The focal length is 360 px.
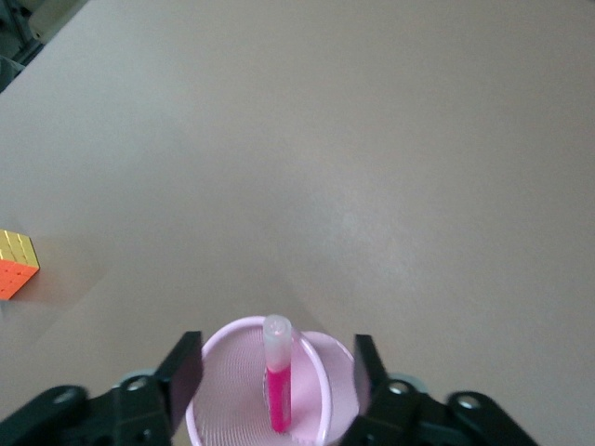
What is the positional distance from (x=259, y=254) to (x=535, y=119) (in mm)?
254

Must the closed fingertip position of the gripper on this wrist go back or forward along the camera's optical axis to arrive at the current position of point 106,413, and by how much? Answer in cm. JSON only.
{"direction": "back", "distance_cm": 6.0}

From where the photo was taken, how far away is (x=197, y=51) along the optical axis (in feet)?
1.51

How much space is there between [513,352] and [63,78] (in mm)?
684

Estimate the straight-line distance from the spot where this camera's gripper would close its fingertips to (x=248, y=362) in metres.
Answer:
0.11

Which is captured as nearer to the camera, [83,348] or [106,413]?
[106,413]

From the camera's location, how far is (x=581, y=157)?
26.0 cm

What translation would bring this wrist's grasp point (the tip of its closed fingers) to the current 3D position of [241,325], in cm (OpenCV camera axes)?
(-2.4, -0.5, 4.6)

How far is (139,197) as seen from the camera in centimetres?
41.6

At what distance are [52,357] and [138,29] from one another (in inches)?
17.94

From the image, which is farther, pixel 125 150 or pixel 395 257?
pixel 125 150

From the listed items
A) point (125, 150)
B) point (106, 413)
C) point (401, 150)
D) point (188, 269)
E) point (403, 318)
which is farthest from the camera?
point (125, 150)

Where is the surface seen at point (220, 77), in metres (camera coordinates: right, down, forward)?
(-0.094, -0.178, 0.427)

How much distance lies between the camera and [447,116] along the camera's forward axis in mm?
308

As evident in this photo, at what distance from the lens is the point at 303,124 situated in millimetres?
361

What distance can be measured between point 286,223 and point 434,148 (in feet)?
0.47

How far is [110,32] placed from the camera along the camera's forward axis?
1.812ft

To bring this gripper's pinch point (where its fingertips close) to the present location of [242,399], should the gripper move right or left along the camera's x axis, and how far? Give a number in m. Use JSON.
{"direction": "left", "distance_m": 0.031}

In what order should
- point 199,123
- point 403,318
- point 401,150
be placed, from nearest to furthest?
point 403,318
point 401,150
point 199,123

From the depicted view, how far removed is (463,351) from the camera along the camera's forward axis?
250 millimetres

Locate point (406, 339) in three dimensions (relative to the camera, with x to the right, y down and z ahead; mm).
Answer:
(79, 84, 266)

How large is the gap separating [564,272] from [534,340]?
0.167 feet

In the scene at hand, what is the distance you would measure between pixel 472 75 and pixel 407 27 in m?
0.09

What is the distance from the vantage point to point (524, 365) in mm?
235

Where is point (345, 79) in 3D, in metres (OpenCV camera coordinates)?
(0.045, -0.148, 0.360)

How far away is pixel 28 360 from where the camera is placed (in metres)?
0.40
